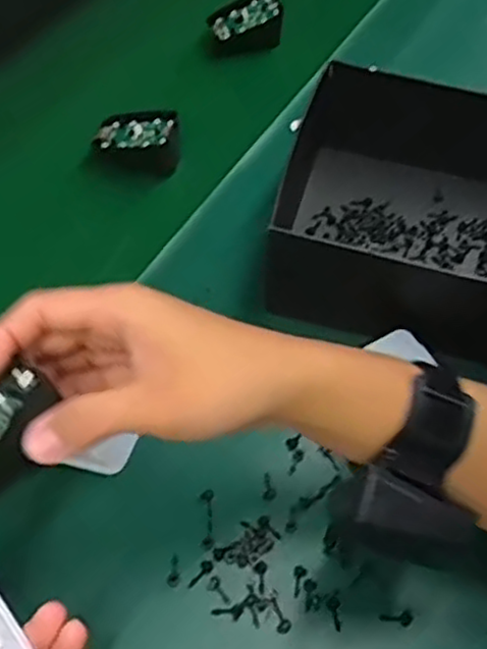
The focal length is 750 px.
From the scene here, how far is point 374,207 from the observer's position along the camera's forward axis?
592mm

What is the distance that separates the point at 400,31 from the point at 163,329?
1.561ft

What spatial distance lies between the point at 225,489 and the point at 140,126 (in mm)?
311

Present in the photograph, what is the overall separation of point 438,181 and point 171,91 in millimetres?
860

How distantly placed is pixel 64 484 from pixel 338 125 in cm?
35.7

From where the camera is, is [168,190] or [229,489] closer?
[229,489]

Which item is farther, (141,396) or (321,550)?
(321,550)

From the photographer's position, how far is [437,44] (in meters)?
0.717

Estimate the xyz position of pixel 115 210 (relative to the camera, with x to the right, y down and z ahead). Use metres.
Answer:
(-0.111, -0.100, 0.670)

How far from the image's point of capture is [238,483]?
0.461m

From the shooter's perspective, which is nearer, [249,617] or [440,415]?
[440,415]

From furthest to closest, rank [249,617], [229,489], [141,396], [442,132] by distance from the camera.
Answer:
1. [442,132]
2. [229,489]
3. [249,617]
4. [141,396]

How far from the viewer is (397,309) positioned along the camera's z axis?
0.499 metres

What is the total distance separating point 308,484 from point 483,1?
1.814ft

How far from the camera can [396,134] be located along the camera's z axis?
61.4 centimetres

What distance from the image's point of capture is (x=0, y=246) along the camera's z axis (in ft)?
2.326

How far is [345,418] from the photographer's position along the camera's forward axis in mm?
359

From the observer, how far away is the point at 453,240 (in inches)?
22.57

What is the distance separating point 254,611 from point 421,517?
123mm

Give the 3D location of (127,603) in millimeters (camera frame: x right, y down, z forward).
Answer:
(-64, 155, 421)

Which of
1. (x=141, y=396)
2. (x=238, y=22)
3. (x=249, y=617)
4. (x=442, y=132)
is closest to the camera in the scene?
(x=141, y=396)

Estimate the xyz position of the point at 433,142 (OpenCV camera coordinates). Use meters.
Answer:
(0.155, -0.149, 0.605)

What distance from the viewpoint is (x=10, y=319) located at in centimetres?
35.1
